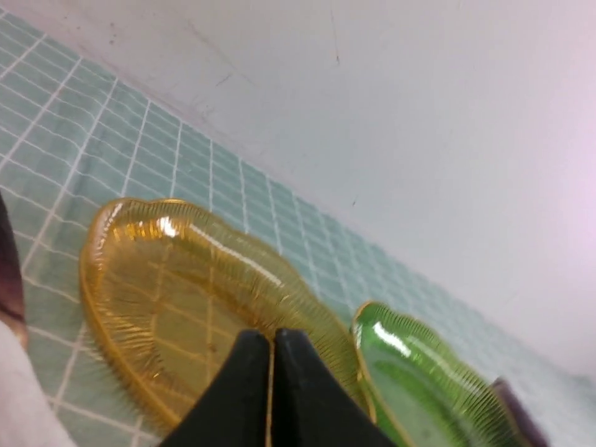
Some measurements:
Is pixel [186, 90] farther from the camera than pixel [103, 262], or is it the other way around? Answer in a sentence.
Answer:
The farther one is pixel [186, 90].
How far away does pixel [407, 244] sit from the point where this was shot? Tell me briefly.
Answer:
Roughly 0.914 m from the viewpoint.
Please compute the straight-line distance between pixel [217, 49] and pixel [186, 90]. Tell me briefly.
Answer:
Roughly 0.068 m in a straight line.
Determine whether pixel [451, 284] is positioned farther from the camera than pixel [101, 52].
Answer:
yes
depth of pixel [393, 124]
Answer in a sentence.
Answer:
The camera is 0.807 m from pixel [393, 124].
